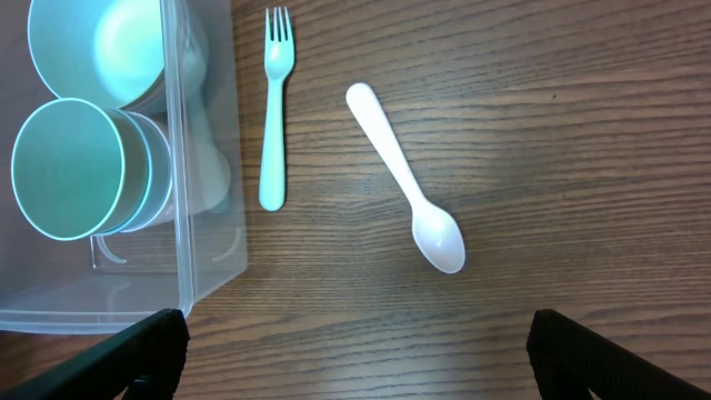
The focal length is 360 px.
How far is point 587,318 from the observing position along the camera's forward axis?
0.257 metres

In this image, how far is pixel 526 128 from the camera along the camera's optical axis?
26.1 cm

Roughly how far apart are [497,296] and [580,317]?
0.193 feet

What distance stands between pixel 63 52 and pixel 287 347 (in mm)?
297

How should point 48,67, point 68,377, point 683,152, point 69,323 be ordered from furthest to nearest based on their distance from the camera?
point 48,67 > point 683,152 > point 69,323 > point 68,377

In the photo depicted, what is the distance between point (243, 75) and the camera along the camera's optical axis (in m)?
0.302

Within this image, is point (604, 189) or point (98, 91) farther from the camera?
point (98, 91)

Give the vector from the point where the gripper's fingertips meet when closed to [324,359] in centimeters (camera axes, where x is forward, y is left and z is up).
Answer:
(20.4, 2.2, -9.9)

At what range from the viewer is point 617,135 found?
0.249 meters

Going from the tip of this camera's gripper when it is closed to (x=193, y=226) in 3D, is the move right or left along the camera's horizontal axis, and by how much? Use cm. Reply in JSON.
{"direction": "left", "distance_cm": 9.7}

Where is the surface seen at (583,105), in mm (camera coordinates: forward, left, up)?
(252, -164, 66)

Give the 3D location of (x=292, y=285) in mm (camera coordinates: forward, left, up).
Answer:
(302, 50, -72)

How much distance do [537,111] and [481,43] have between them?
6.4 centimetres

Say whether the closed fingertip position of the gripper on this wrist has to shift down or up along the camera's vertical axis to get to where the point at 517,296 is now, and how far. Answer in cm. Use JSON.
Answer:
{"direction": "down", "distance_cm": 3.8}

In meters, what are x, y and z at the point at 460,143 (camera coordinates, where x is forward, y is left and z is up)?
(0.270, -0.081, 0.041)

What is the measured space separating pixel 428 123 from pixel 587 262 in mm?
152

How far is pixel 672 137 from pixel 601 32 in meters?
0.086

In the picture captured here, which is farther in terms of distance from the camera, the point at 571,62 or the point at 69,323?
the point at 571,62

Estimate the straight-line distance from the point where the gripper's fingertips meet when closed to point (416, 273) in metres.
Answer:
0.194

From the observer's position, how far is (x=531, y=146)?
0.260m

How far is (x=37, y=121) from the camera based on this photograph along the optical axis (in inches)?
7.85

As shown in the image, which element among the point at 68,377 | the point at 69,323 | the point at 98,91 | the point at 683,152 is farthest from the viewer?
the point at 98,91

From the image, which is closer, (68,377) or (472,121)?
(68,377)

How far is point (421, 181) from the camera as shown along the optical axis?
0.277 meters

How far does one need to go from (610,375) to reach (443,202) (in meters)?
0.212

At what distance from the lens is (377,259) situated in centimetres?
28.6

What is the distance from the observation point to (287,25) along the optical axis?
0.287m
